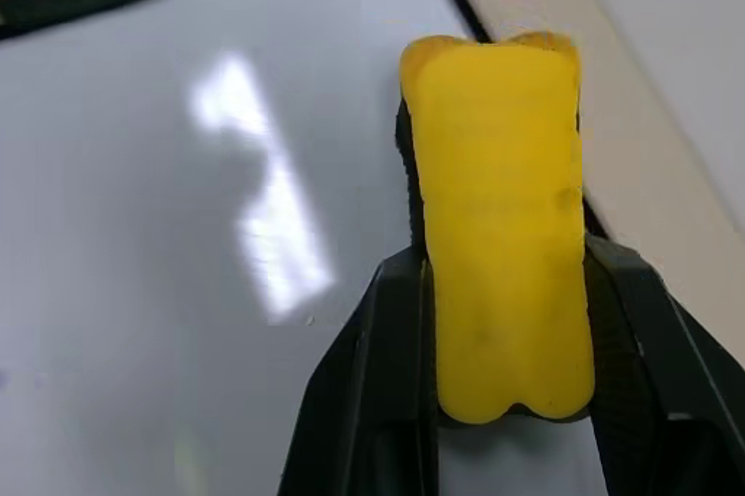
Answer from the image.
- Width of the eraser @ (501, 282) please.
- about 2.6 cm
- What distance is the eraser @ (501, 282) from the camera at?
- about 8.7 cm
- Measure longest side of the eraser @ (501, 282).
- about 6.1 cm
